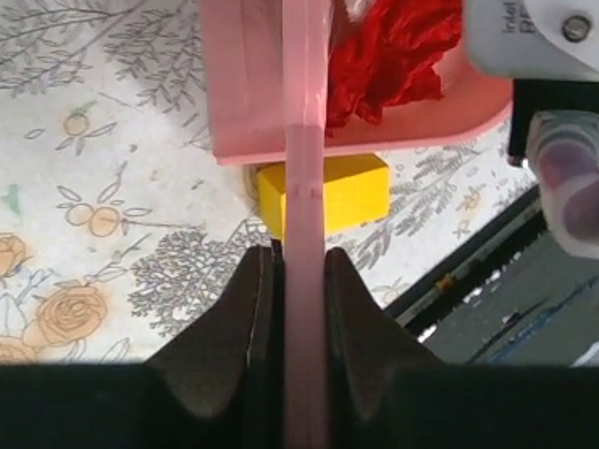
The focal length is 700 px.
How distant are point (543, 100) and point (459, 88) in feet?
0.502

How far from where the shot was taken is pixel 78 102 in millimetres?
246

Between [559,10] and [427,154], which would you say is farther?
[427,154]

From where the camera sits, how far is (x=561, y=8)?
0.375 ft

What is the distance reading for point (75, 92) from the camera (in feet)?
0.801

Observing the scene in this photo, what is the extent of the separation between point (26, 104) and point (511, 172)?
236 millimetres

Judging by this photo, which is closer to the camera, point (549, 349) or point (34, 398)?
point (34, 398)

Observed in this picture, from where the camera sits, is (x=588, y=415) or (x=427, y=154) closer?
(x=588, y=415)

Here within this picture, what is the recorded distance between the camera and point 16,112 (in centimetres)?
23.9

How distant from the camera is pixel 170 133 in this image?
0.267m

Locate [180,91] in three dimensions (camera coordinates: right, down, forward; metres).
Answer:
(-0.045, -0.051, 0.261)

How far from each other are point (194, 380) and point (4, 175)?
197 mm

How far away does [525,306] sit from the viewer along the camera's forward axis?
412mm

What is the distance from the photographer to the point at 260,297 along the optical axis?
0.109m

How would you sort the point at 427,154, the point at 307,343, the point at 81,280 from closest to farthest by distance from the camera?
the point at 307,343 → the point at 81,280 → the point at 427,154

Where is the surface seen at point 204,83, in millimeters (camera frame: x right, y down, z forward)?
(-36, -54, 263)

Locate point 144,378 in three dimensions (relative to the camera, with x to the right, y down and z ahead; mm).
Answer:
(-8, 8, 37)

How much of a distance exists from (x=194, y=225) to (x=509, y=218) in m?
0.181

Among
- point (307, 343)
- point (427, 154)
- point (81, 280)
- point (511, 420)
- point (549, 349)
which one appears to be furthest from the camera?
point (549, 349)

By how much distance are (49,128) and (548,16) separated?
0.609 ft

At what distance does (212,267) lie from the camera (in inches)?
12.04

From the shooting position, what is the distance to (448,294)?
38.6 cm

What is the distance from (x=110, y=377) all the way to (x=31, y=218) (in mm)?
242
